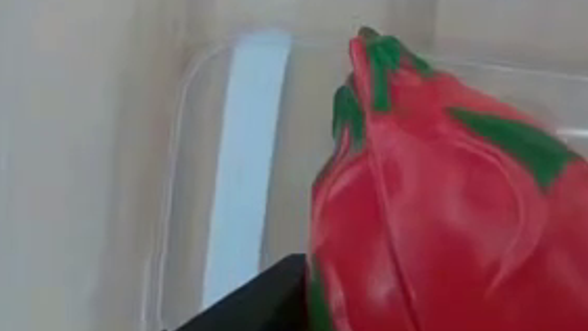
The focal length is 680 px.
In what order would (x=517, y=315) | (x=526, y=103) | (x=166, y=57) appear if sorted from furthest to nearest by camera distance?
(x=166, y=57), (x=526, y=103), (x=517, y=315)

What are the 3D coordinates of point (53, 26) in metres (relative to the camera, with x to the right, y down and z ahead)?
(-0.053, -0.031, 0.162)

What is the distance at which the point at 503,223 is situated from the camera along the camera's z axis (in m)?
0.08

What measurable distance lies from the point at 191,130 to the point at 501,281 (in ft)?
0.31

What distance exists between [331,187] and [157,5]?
0.08m

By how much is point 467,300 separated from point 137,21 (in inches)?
4.26

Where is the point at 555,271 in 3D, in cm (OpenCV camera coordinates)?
(3.0, 1.2, 7.5)

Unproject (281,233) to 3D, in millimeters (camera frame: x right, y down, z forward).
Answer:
(-2, 15, 149)

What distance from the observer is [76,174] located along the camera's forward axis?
162mm

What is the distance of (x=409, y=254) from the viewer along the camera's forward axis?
7.7 cm

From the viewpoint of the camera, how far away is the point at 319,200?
0.296 feet

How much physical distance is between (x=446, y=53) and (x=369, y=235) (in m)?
0.07

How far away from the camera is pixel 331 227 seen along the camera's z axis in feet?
0.28

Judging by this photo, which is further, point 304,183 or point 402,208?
point 304,183

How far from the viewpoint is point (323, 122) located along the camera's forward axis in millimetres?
146

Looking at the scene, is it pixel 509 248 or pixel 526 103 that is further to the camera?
pixel 526 103

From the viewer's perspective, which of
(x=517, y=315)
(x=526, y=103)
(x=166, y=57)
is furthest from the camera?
(x=166, y=57)

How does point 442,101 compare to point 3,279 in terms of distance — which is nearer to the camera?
point 442,101

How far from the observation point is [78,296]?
6.45 inches

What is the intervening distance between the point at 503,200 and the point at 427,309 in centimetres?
1.5

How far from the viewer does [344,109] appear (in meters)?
0.10

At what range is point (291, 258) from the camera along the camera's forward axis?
10.5 centimetres

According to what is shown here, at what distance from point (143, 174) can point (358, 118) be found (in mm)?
80
